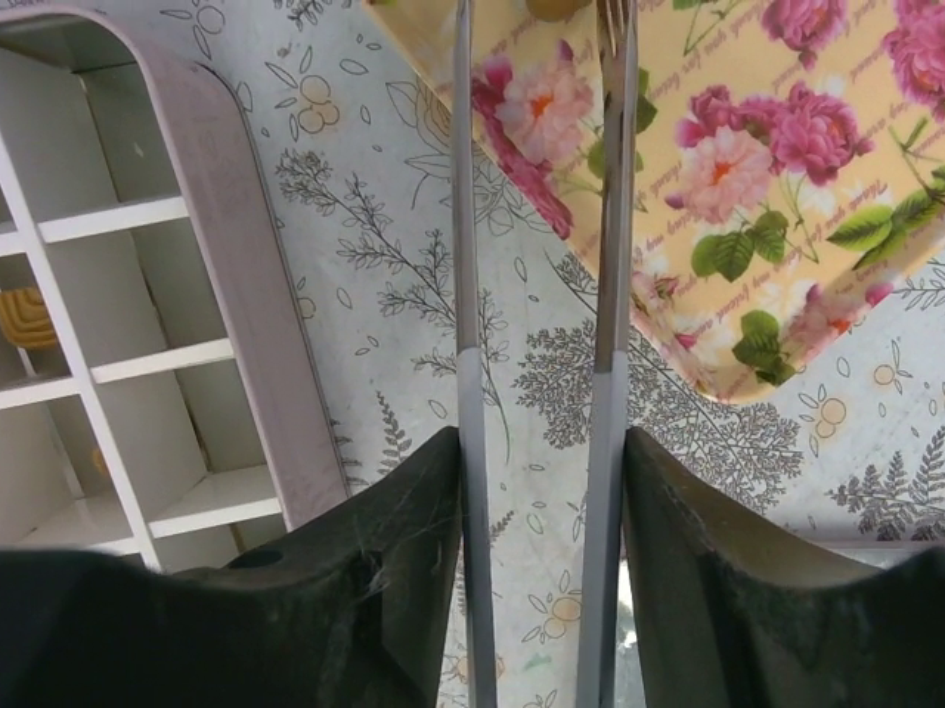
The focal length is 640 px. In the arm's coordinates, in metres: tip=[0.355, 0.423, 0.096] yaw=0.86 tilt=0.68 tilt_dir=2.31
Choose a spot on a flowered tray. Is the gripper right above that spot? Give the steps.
Flowered tray: pixel (827, 151)
Where the gripper would land: (521, 364)
Gap right in the picture: about 0.108 m
Gap up in the picture: about 0.075 m
Picture right, in the arm's axes = (cos(yaw), sin(yaw)) = (cos(0.86), sin(0.86)) = (0.652, 0.758)
Picture up, in the arm's axes = (-sin(yaw), cos(yaw)) = (-0.758, 0.652)
Move = gap right * picture right + gap up * picture up = 0.108 * (0.652, 0.758) + 0.075 * (-0.758, 0.652) = (0.014, 0.131) m
Goal = tip + move = (0.355, 0.423) + (0.014, 0.131) = (0.369, 0.554) m
Distance to move = sqrt(0.014^2 + 0.131^2) = 0.132 m
Lined up (within 0.02 m)? 0.132 >= 0.02, so no
